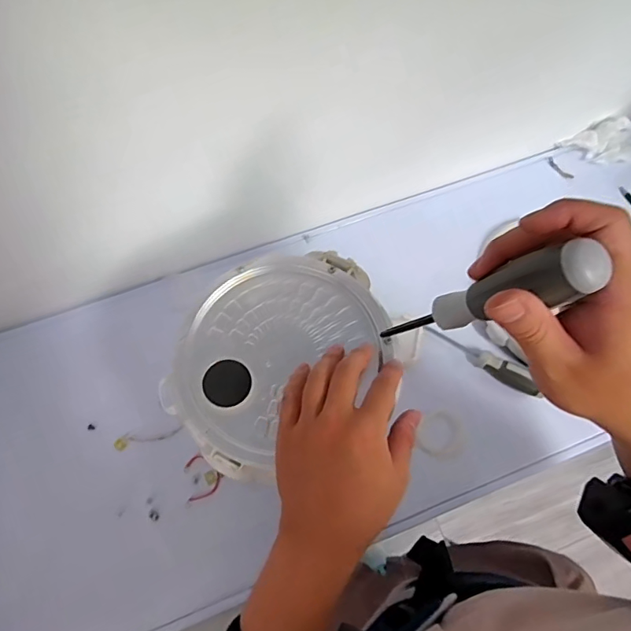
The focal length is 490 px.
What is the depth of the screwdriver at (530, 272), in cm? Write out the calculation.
Edges: (382, 331), (613, 270)
Real size parallel to the image plane ≈ 16.1 cm
Size in the image = √((613 - 382)² + (331 - 270)²) = 239 px
Depth = focal length · real size / size in the image = 490 · 16.1 / 239 = 33.0 cm
